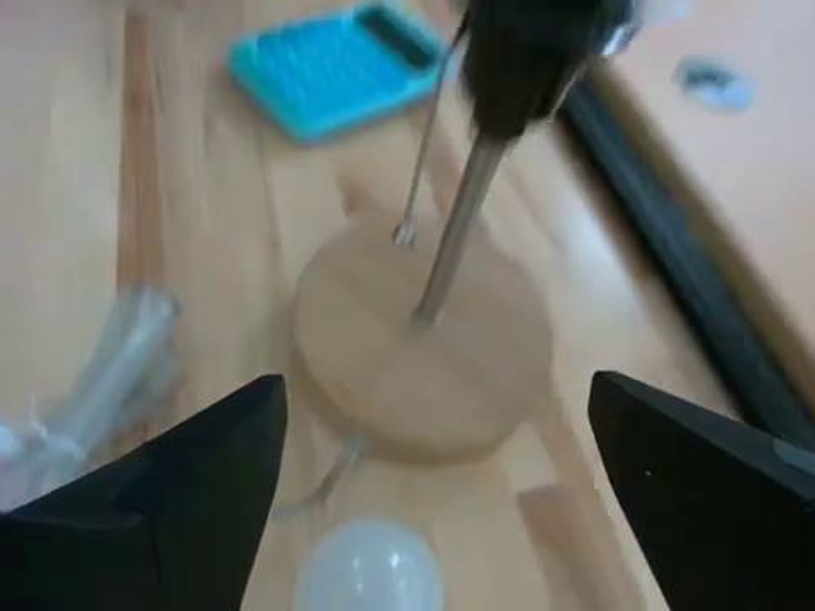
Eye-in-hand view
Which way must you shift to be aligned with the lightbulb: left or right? Left
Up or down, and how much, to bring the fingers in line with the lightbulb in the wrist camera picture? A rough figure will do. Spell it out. Down: thirteen centimetres
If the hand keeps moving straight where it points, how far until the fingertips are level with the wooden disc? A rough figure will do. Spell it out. Sixteen centimetres
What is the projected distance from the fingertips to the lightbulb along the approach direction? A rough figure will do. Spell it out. Eight centimetres
